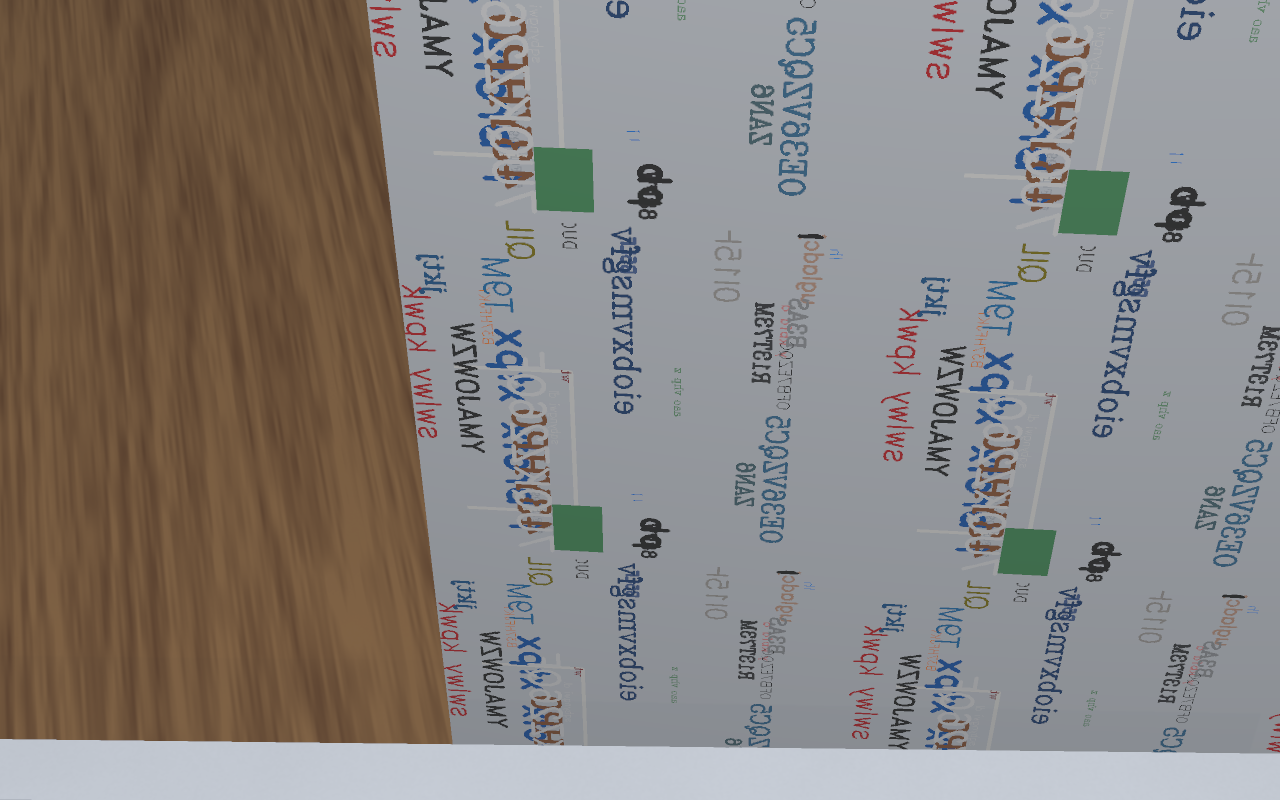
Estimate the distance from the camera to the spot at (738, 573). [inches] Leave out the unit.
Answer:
16.3
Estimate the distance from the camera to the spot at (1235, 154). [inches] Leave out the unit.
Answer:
13.1
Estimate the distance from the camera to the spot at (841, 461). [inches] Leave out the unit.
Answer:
15.3
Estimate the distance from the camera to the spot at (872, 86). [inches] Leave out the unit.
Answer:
13.0
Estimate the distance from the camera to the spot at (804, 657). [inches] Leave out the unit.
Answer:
17.0
